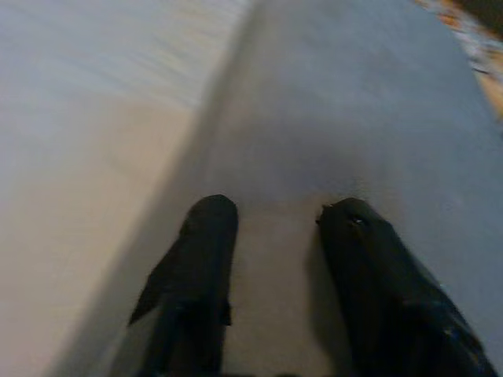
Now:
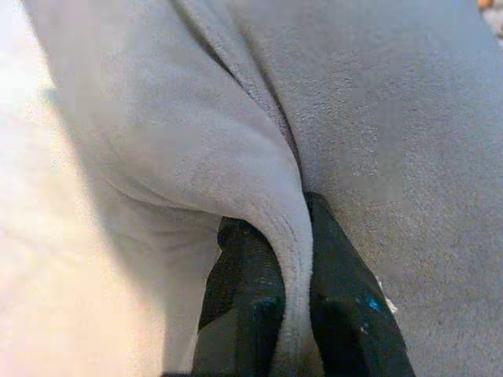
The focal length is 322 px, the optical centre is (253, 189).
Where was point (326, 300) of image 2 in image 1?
on the gripper
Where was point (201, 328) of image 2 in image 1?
on the gripper
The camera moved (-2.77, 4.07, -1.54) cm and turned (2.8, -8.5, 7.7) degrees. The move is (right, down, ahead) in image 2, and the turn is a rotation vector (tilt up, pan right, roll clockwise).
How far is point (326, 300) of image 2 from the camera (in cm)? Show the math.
Same point in image 1: it moves with the camera, so can't triangulate
Depth ~ 5.6 cm
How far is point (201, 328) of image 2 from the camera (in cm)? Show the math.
Same point in image 1: it moves with the camera, so can't triangulate
Depth ~ 5.8 cm
